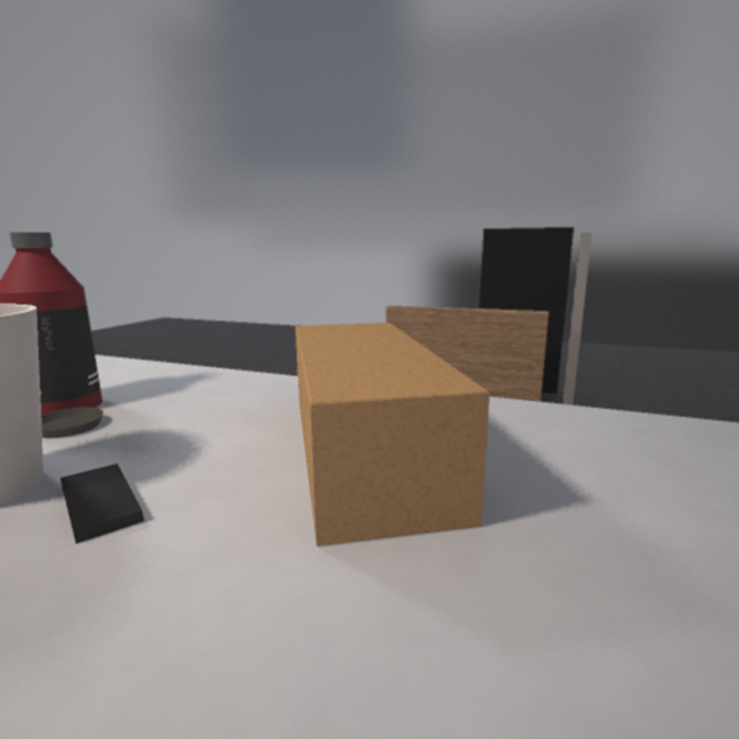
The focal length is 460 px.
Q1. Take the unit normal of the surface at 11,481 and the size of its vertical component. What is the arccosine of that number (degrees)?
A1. 83 degrees

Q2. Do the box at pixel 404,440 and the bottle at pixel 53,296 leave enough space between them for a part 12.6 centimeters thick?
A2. Yes

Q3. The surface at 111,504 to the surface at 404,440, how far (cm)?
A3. 17.2 centimeters

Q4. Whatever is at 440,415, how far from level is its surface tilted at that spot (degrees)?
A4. 90 degrees

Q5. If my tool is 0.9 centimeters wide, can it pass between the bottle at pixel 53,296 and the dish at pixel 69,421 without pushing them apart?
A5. No

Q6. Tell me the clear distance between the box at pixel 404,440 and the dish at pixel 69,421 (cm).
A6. 16.9 centimeters

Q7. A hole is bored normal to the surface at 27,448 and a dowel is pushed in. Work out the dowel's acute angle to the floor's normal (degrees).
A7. 83 degrees

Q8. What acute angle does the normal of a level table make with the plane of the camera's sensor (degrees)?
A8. 15 degrees

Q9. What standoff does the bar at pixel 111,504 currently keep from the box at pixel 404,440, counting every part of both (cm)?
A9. 9.3 centimeters

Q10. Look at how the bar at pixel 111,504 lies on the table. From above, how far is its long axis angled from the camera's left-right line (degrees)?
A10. 53 degrees

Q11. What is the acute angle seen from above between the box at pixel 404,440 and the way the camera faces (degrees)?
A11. 10 degrees

